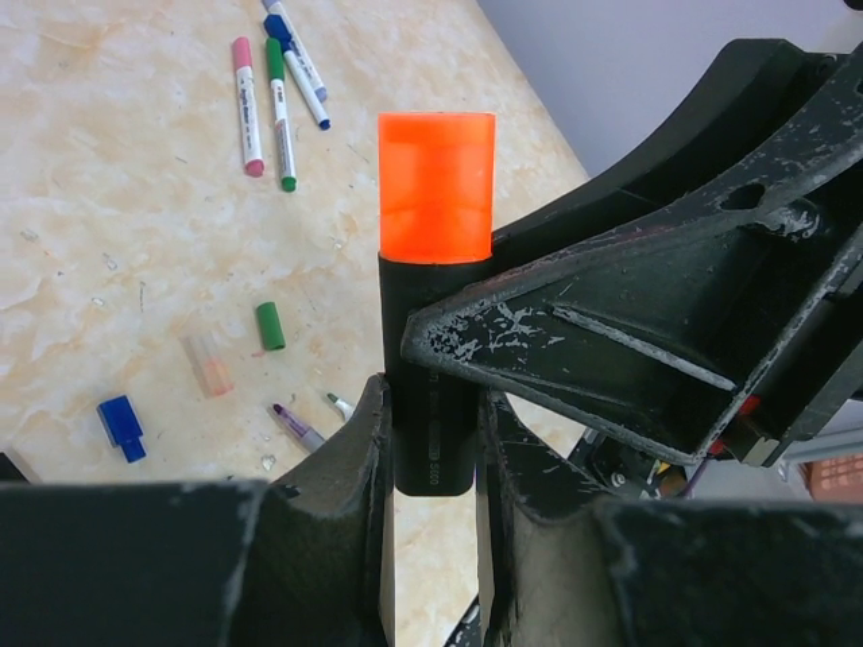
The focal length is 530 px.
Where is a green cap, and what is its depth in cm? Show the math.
Location: (267, 316)
Opposite edges: (265, 304), (275, 350)
Span in the image = √((275 - 265)² + (350 - 304)²) = 47 px
Real span ≈ 3.1 cm
Distance = focal length × real span / span in the image = 530 × 3.1 / 47 = 35.0 cm
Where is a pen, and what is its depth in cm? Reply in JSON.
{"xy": [274, 50], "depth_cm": 42.6}
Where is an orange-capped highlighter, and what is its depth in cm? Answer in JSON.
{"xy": [436, 158], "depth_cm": 11.2}
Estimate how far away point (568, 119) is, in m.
0.757
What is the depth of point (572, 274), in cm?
11.9
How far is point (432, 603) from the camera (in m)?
0.345
